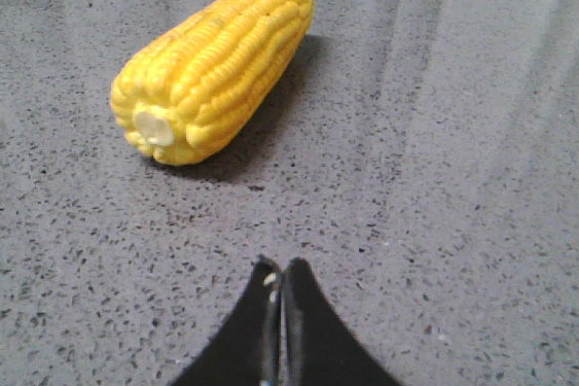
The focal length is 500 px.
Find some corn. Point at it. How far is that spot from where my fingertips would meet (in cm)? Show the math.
Where the fingertips would meet: pixel (285, 294), depth ≈ 11.7 cm
Corn: pixel (186, 94), depth ≈ 18.4 cm
Ahead = object depth − fingertip depth = 18.4 − 11.7 = 6.7 cm
Right of the fingertips ≈ -3.6 cm
Down from the fingertips ≈ -5.5 cm
Total distance = √(ahead² + right² + down²) = √(6.7² + (-3.6)² + (-5.5)²) = 9.4 cm
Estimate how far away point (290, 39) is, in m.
0.254
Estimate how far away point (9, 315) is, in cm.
15.1
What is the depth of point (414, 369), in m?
0.147
